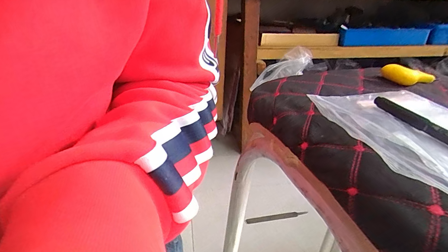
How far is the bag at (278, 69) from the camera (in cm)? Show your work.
Opposite edges: (250, 91), (309, 49)
Actual span ≈ 22.9 cm
Span in the image = √((309 − 250)² + (91 − 49)²) = 72 px
Focal length ≈ 270 px
Depth = focal length × actual span / span in the image = 270 × 22.9 / 72 = 85.9 cm
